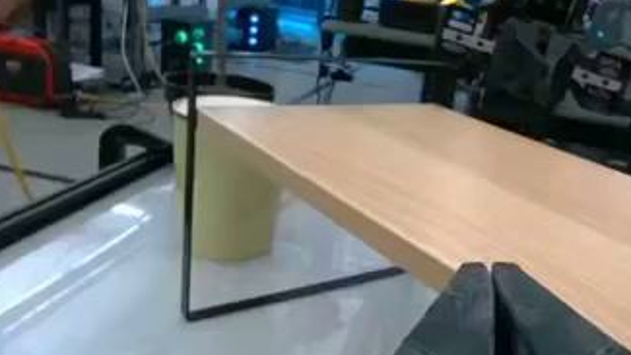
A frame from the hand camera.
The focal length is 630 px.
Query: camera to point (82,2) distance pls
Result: Measured from the camera, point (82,2) is 427.0 centimetres away.
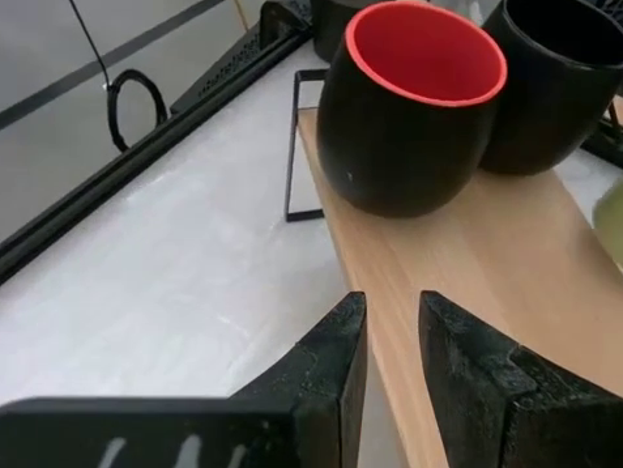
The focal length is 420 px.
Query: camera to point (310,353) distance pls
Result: Measured from the camera, point (310,353) is 7.0 centimetres away.
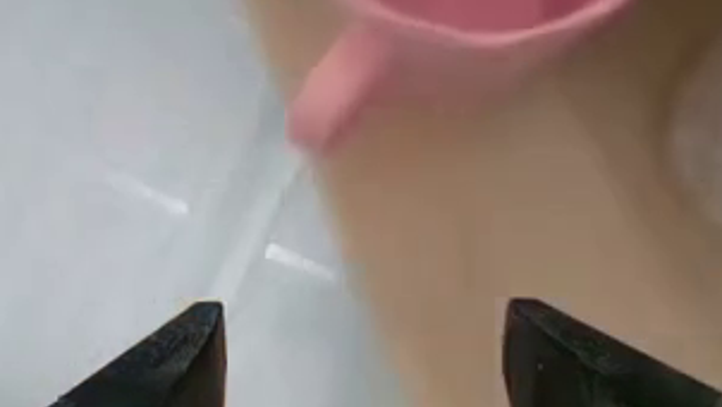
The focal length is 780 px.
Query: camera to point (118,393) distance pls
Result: Measured from the camera, point (118,393) is 7.2 centimetres away.
